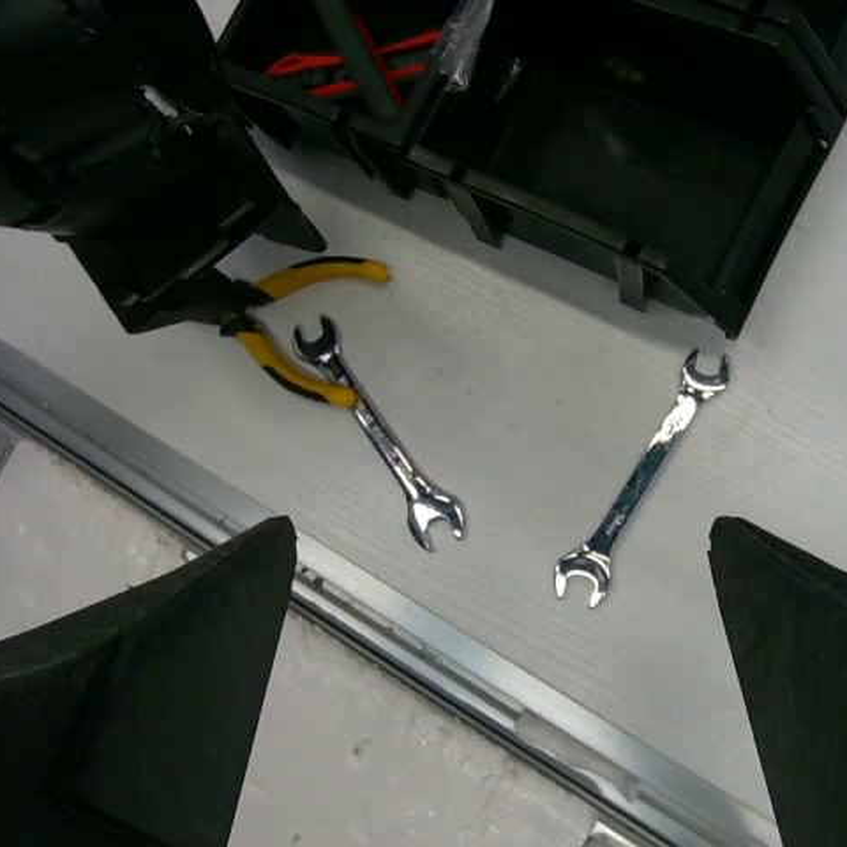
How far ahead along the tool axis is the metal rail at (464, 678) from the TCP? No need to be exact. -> 6 centimeters.
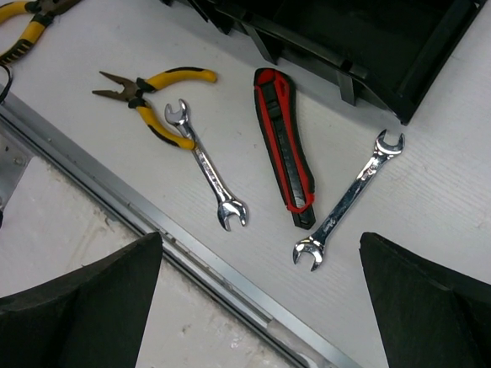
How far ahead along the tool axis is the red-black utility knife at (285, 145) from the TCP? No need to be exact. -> 15 centimeters.
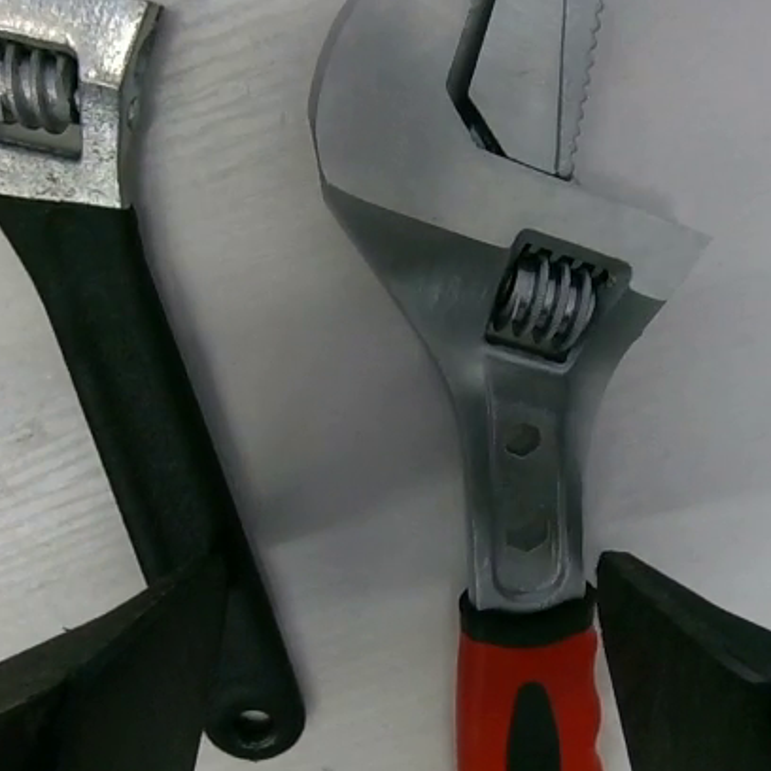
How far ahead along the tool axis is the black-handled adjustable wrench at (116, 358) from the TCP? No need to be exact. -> 2 centimeters.
